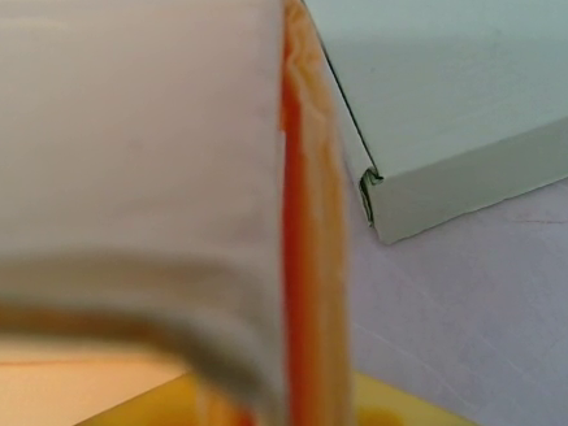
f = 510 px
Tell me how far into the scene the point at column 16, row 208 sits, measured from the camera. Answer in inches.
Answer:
5 inches or so.
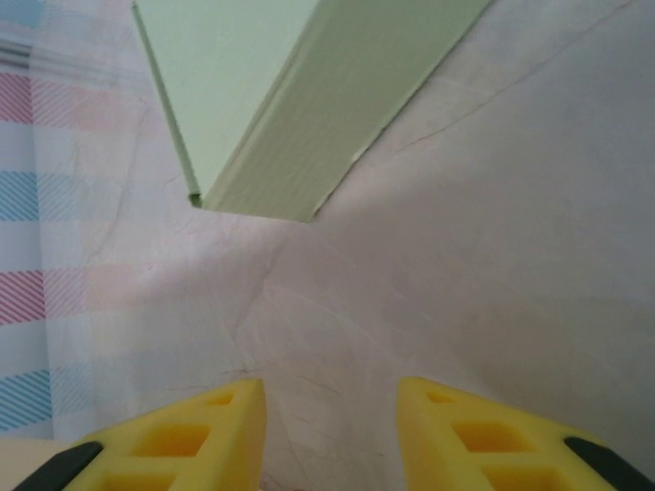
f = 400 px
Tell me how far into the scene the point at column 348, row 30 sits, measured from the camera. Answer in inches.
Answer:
3 inches or so.
